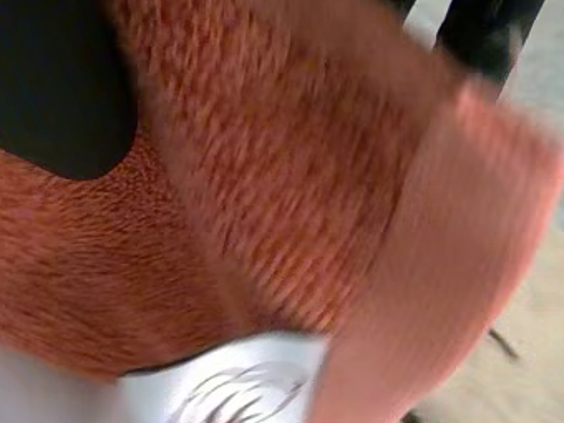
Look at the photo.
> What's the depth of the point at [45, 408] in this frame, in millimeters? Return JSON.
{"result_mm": 149}
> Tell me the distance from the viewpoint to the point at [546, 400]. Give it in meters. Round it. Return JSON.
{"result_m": 0.24}
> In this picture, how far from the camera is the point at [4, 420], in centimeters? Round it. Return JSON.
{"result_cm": 14}
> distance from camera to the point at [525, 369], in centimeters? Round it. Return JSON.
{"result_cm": 25}
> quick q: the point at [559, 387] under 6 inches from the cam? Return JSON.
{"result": false}
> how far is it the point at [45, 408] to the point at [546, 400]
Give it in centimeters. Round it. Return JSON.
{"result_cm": 17}
